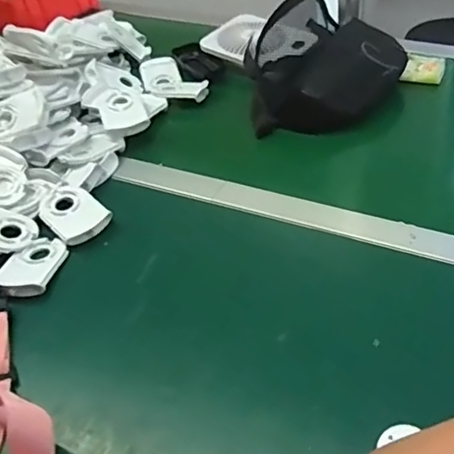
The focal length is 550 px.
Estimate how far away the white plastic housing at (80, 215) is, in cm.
64.7
